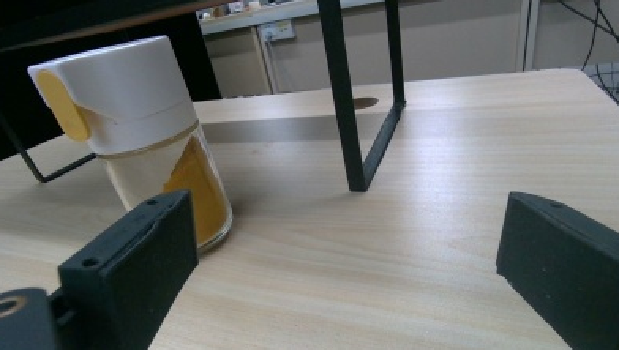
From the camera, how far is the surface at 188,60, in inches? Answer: 48.5 inches.
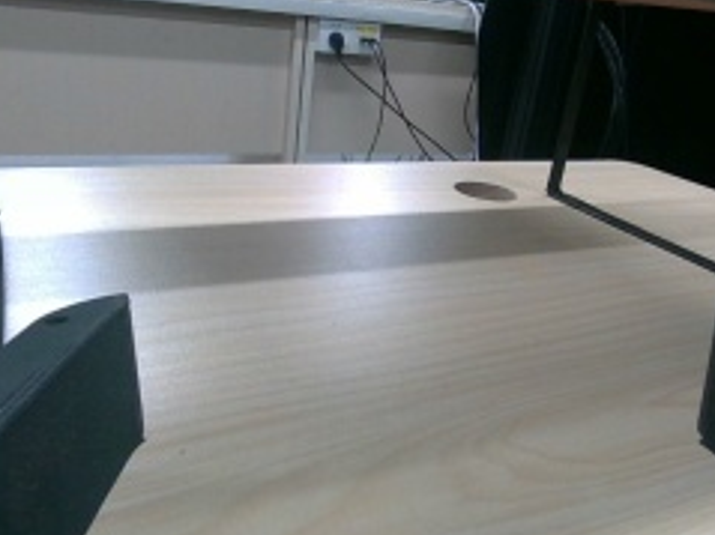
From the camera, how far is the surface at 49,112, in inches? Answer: 47.7 inches.
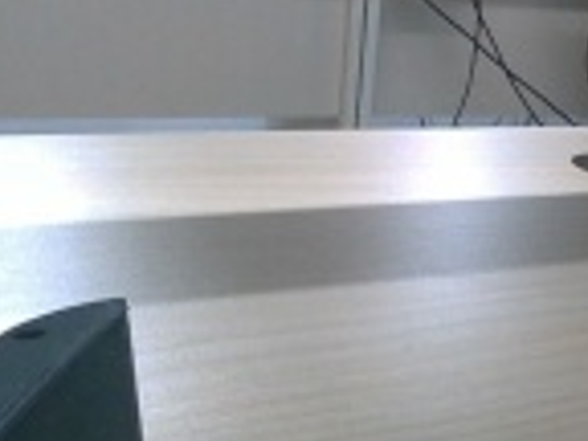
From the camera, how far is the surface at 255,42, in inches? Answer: 55.3 inches.
